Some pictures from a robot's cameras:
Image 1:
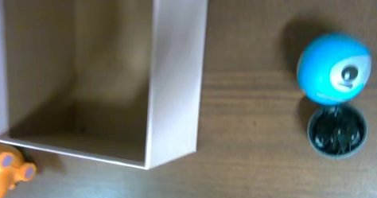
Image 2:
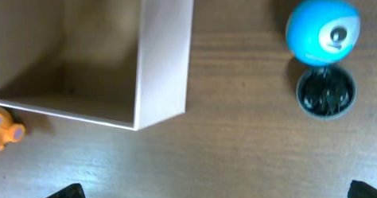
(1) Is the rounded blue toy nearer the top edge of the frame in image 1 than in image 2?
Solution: no
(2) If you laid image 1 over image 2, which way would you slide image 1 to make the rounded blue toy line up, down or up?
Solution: up
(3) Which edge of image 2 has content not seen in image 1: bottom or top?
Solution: bottom
